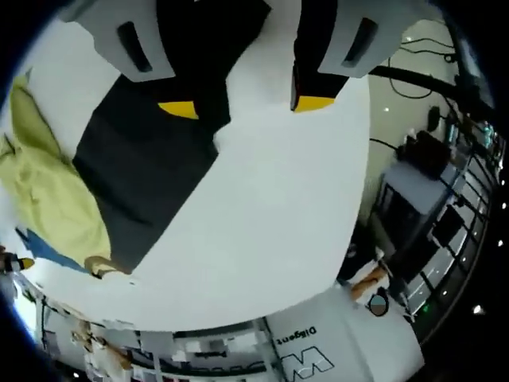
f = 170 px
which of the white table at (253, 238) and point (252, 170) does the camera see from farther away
The white table at (253, 238).
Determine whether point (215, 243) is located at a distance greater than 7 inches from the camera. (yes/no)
Yes.
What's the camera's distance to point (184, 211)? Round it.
7 inches.
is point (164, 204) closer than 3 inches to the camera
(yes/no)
No.
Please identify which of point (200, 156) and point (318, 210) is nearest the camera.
Point (200, 156).
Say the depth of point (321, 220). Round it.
10 inches.
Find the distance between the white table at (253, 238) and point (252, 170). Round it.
4 inches.
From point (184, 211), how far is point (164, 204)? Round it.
1 inch.
